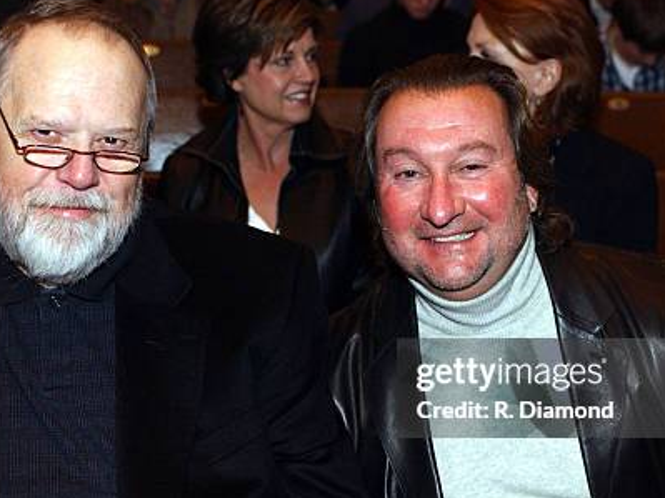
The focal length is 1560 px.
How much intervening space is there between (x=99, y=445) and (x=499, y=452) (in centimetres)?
68

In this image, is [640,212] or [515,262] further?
[640,212]

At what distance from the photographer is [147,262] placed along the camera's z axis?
8.68ft

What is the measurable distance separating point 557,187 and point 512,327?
3.60 feet

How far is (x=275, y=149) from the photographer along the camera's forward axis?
416 cm

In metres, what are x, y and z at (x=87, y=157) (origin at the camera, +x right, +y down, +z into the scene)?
(-0.39, -0.15, 2.50)

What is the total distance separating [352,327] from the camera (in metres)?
2.79

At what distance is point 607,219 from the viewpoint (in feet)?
12.5

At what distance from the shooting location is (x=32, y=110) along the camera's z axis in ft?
8.18

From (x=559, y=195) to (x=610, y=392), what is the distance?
1186 mm

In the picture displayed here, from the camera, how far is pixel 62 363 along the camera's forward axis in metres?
2.52

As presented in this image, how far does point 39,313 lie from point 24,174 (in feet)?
0.76

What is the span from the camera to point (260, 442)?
252 centimetres

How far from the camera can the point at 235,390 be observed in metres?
2.54

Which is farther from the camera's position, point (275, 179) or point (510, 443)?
point (275, 179)

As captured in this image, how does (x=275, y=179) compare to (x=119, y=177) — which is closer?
(x=119, y=177)

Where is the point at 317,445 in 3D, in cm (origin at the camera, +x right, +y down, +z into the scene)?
(-2, 33, 258)

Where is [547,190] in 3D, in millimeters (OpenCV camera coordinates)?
(387, -105, 2821)

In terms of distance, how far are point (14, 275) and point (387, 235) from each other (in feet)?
2.10

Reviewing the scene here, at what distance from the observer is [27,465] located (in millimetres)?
2428

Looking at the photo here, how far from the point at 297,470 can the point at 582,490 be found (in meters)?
0.48
